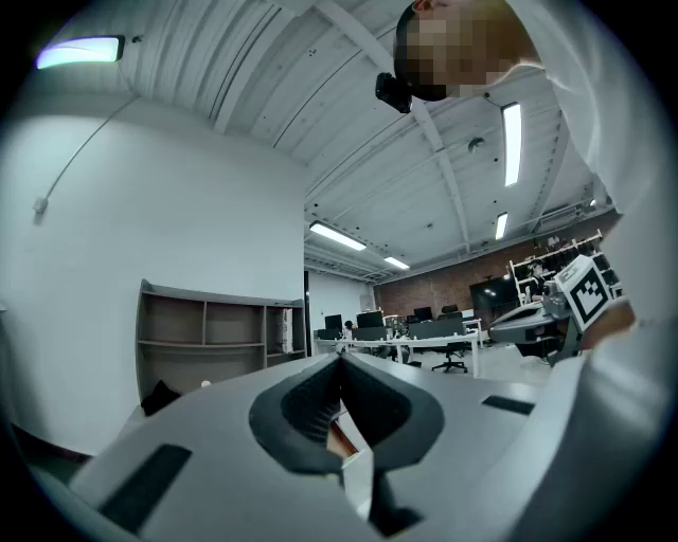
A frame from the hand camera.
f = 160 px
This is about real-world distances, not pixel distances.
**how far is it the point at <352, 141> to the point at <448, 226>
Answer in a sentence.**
They're about 2.95 metres apart.

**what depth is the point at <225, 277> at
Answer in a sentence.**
The camera is 0.83 metres from the point at <225, 277>.

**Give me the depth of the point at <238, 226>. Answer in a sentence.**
I'd say 0.97 metres.

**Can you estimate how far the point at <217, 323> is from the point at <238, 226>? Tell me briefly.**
About 0.64 metres apart.

